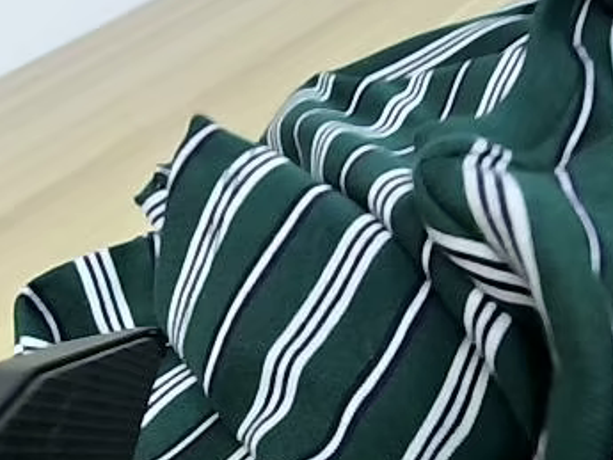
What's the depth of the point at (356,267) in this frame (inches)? 4.8
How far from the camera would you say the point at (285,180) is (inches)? 5.6
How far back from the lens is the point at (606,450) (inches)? 2.6
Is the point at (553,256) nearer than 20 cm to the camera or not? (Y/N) Y
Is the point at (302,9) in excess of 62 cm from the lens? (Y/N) N
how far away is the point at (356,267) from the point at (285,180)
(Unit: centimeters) 3.5
